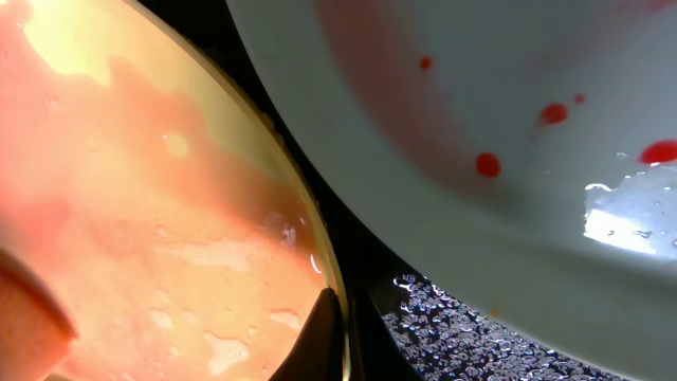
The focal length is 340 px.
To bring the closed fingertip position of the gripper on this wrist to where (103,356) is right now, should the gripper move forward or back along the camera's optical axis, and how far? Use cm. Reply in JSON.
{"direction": "forward", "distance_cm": 4.5}

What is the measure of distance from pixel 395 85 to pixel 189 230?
7.1cm

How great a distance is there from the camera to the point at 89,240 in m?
0.12

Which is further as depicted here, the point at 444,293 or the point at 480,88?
the point at 444,293

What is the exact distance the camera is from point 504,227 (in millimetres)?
74

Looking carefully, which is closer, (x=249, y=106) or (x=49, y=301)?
(x=249, y=106)

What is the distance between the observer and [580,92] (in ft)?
0.21

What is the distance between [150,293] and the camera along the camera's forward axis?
118 mm

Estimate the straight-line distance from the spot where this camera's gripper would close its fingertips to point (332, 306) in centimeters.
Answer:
1.7

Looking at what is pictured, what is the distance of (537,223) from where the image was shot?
0.242ft

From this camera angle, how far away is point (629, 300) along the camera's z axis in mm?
71

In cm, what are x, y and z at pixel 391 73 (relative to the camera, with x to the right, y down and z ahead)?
(1.2, -2.4, 7.0)

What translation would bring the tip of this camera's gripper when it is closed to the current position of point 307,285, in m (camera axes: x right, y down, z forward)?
(-0.008, -0.008, 0.002)

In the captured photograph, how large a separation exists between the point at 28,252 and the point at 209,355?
0.258 ft

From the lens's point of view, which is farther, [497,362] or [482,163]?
[497,362]

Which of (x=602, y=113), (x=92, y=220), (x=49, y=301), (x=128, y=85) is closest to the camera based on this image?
(x=602, y=113)

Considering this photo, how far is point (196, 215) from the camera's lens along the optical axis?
3.85 inches

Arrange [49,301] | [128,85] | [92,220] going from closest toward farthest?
1. [128,85]
2. [92,220]
3. [49,301]

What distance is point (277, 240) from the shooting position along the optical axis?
94 mm

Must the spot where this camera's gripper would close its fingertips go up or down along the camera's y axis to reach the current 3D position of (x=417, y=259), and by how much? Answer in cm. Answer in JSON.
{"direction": "up", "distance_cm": 2.0}

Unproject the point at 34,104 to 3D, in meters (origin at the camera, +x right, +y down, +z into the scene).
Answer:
(-0.083, -0.023, 0.094)

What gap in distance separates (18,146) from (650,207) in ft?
0.54

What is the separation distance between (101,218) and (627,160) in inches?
5.47

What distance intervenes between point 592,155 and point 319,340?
0.212 ft

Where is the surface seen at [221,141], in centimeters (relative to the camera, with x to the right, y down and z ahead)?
(-2.8, -1.2, 8.5)

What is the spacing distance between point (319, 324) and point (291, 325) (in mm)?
36

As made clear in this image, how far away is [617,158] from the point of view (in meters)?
0.07
